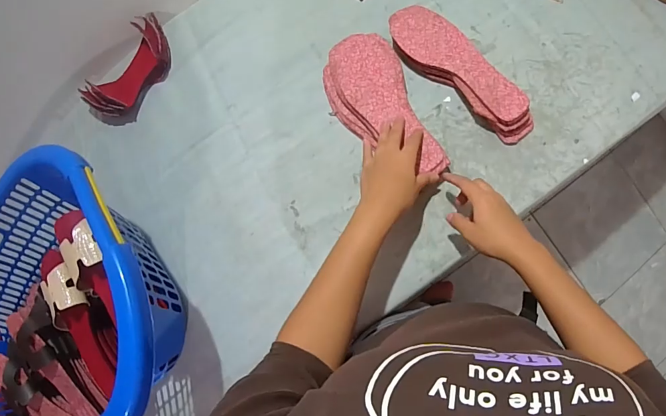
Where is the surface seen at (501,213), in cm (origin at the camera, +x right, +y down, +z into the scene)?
(19.0, 0.6, 44.0)

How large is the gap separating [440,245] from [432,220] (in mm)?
37

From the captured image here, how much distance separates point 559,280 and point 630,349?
0.107m

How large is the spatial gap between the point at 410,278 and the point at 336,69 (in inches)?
12.67

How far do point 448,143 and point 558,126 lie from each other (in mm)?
176

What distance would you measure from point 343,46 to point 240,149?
0.728 ft

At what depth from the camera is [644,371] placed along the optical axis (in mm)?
283

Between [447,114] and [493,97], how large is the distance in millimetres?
76

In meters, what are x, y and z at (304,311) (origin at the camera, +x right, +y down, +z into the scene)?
(-0.032, 0.104, 0.413)

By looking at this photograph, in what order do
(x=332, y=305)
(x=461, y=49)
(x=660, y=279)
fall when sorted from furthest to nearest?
(x=660, y=279)
(x=461, y=49)
(x=332, y=305)

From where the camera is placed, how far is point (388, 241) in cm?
57.8

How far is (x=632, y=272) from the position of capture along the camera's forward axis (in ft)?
3.633

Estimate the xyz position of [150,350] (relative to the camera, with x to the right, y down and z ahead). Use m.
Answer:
(-0.206, 0.146, 0.397)

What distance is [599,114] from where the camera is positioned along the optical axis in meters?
0.537

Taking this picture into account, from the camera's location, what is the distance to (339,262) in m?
0.433

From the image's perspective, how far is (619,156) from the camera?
1155 mm

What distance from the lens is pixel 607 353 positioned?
30.8 cm

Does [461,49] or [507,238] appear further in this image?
[461,49]

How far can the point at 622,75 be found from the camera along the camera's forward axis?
0.537 meters

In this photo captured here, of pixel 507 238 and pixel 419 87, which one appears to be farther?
pixel 419 87

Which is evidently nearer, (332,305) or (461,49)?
(332,305)

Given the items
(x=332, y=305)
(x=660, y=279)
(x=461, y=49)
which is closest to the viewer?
(x=332, y=305)

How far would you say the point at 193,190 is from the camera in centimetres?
63.3
